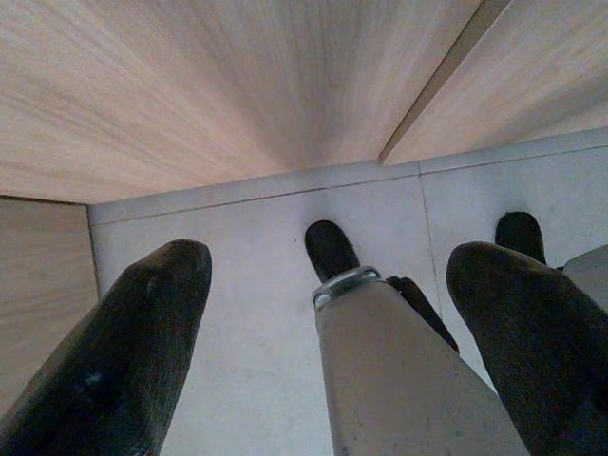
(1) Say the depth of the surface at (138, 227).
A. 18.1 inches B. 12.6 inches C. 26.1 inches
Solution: C
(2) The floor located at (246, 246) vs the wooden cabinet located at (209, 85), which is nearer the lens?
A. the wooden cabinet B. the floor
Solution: A
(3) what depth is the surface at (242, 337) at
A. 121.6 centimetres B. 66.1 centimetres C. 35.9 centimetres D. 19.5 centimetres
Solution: B
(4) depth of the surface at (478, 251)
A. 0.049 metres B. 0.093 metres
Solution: B
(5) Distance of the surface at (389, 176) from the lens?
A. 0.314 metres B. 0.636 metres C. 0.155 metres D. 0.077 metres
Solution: B
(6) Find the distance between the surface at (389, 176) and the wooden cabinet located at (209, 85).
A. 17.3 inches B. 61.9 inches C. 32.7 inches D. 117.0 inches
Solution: A
